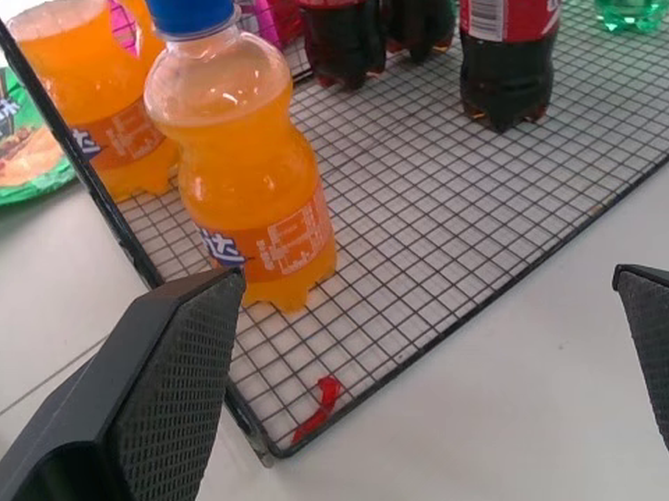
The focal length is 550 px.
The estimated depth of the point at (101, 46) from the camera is 31 centimetres.
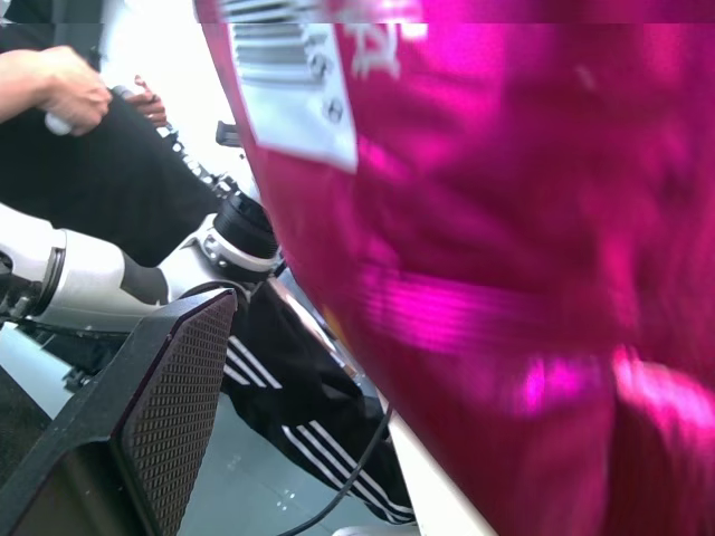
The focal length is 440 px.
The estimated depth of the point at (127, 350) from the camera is 7 centimetres.
